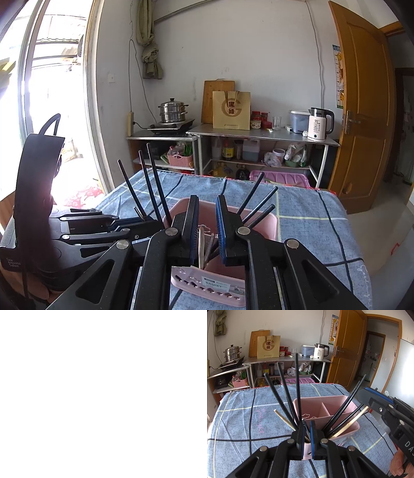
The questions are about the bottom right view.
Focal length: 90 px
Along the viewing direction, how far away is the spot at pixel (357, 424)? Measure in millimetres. around 189 mm
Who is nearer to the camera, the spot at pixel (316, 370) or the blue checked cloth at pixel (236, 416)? the blue checked cloth at pixel (236, 416)
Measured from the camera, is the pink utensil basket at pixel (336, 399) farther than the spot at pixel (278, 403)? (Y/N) N
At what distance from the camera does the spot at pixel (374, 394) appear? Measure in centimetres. around 8.9 cm
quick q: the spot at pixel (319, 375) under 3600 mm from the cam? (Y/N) Y
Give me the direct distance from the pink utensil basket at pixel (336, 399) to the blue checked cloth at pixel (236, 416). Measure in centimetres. around 37.2 cm
